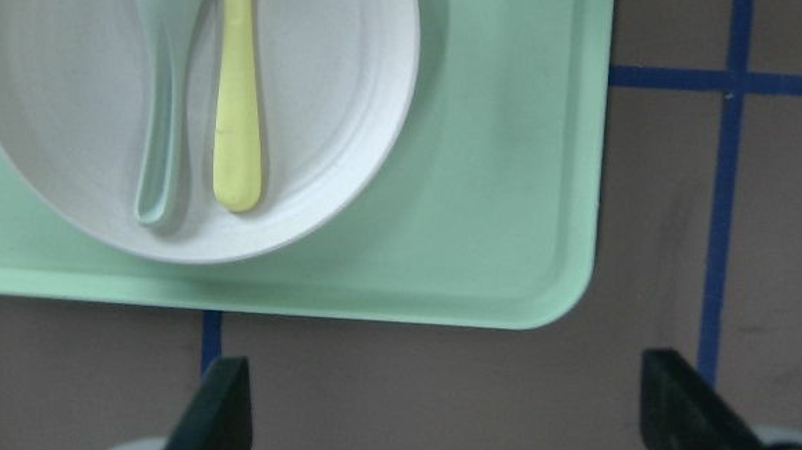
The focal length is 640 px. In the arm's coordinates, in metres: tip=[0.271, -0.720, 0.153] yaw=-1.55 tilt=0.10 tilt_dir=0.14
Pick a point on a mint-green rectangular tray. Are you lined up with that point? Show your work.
Mint-green rectangular tray: at (471, 231)
Going straight down, the gripper lands at: (425, 255)
Offset right in the image ~ 0.022 m
Offset up in the image ~ 0.011 m
Image right, in the arm's axes = (cos(yaw), sin(yaw)) = (cos(-1.55), sin(-1.55)) = (0.021, -1.000)
Image up, in the arm's axes = (-sin(yaw), cos(yaw)) = (1.000, 0.021)
Move = offset right * image right + offset up * image up = 0.022 * (0.021, -1.000) + 0.011 * (1.000, 0.021) = (0.011, -0.022) m
Target = tip + move = (0.271, -0.720) + (0.011, -0.022) = (0.282, -0.742) m
Length of the move = sqrt(0.011**2 + (-0.022)**2) = 0.025 m
Lined up (within 0.02 m)? 0.025 >= 0.02, so no
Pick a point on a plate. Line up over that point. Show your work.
Plate: at (56, 57)
Going straight down, the gripper lands at: (425, 255)
Offset right in the image ~ -0.167 m
Offset up in the image ~ 0.097 m
Image right, in the arm's axes = (cos(yaw), sin(yaw)) = (cos(-1.55), sin(-1.55)) = (0.021, -1.000)
Image up, in the arm's axes = (-sin(yaw), cos(yaw)) = (1.000, 0.021)
Move = offset right * image right + offset up * image up = -0.167 * (0.021, -1.000) + 0.097 * (1.000, 0.021) = (0.093, 0.169) m
Target = tip + move = (0.271, -0.720) + (0.093, 0.169) = (0.364, -0.551) m
Length of the move = sqrt(0.093**2 + 0.169**2) = 0.193 m
Lined up before moving (within 0.02 m)? 0.193 >= 0.02, so no
